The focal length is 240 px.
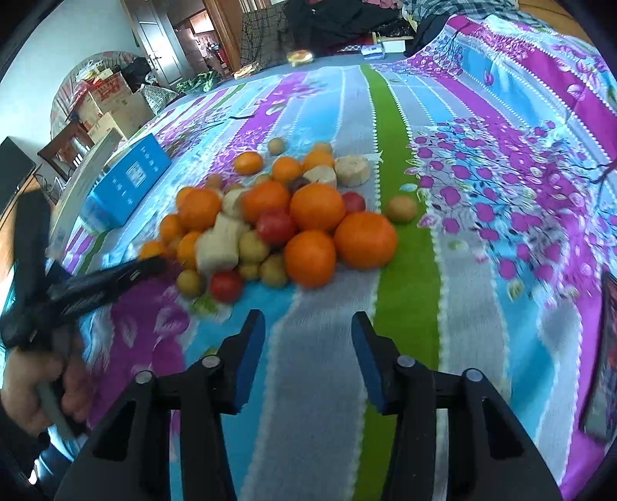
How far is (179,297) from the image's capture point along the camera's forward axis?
0.621 ft

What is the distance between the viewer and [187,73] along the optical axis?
1.845 meters

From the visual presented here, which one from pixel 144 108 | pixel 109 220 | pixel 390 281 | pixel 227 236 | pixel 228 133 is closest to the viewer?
pixel 390 281

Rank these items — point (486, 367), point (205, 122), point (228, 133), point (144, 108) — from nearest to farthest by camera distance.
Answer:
point (486, 367) < point (228, 133) < point (205, 122) < point (144, 108)

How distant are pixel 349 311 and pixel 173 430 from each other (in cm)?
16.0

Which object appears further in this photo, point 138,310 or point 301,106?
point 301,106

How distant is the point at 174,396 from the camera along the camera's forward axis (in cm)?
6.0

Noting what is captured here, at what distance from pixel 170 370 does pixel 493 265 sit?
0.265 metres

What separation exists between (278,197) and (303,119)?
260 millimetres

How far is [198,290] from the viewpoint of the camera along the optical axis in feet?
0.618

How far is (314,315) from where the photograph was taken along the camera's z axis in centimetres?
15.4

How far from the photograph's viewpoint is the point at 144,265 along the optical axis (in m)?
0.163

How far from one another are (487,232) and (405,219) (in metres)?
0.077

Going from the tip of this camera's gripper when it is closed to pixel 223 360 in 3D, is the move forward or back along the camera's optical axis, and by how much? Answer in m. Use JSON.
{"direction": "back", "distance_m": 0.054}

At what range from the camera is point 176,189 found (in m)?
0.305

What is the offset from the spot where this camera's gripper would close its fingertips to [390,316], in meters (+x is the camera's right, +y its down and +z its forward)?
(0.051, 0.001, 0.011)

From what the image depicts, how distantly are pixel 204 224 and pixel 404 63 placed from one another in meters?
0.833

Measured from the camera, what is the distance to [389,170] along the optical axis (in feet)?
0.760

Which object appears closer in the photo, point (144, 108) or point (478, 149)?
point (478, 149)

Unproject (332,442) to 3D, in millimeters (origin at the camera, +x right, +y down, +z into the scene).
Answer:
(14, 107, 105)

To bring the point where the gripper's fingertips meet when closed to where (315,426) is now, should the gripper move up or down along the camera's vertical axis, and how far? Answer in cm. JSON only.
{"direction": "down", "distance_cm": 6.3}

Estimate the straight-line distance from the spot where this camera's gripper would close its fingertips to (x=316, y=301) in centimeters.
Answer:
3.6

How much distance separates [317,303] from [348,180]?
129 mm

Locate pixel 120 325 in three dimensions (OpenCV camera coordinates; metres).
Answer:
(-0.199, 0.074, 0.186)

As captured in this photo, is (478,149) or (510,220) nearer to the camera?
(510,220)

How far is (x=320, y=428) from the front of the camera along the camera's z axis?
0.367 ft

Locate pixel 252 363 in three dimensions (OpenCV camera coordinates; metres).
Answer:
(-0.023, 0.044, 0.088)
